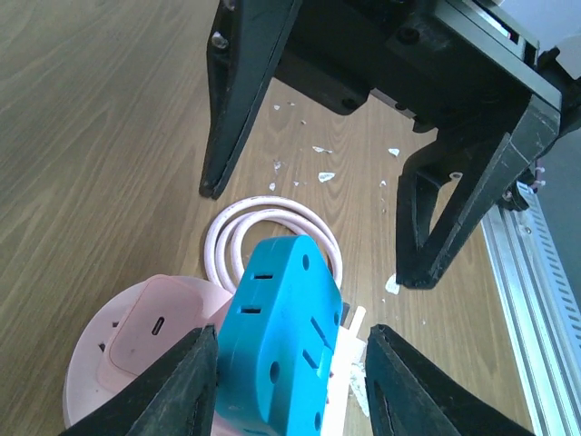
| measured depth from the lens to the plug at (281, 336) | 0.10 meters |
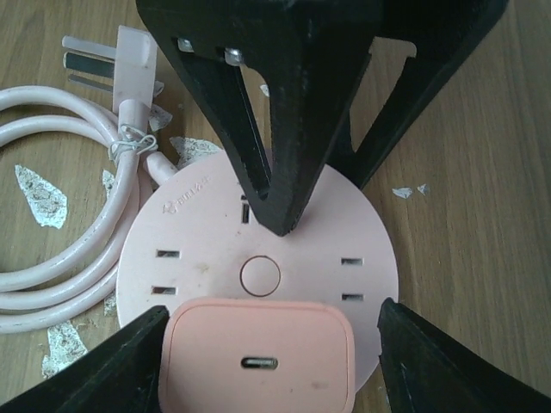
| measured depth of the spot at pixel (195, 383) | 0.07 meters |
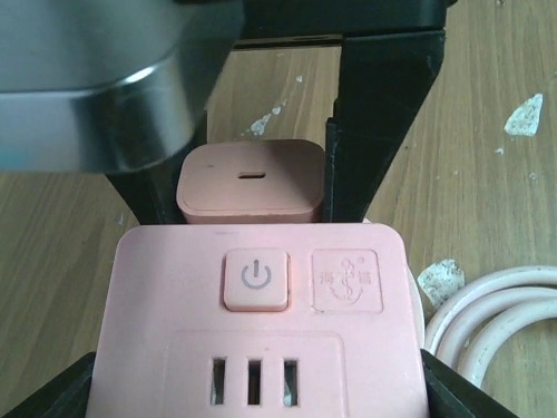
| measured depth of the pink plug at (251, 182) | 0.12 meters |
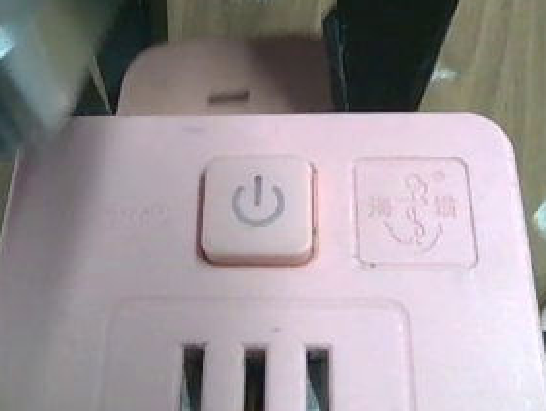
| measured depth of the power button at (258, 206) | 0.08 meters |
